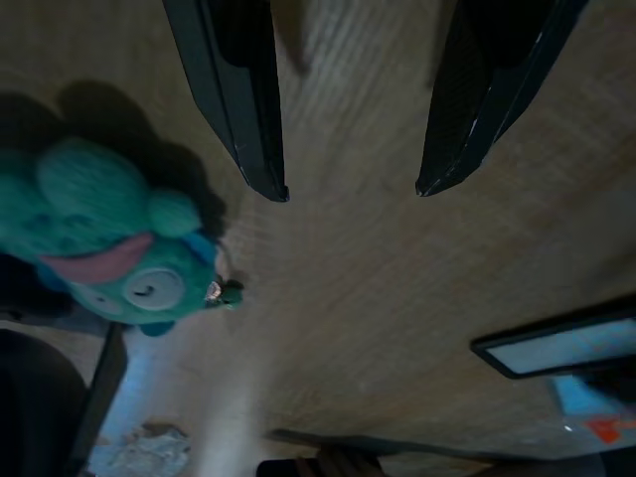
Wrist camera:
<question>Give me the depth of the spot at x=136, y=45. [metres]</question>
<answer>0.125 m</answer>
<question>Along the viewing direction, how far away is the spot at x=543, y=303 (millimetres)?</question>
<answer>224 mm</answer>
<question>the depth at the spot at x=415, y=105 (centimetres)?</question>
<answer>13.5 cm</answer>
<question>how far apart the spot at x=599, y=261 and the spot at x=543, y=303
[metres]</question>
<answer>0.042 m</answer>
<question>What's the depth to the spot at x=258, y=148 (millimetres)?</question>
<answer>82 mm</answer>
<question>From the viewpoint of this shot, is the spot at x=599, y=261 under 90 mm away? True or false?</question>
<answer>False</answer>
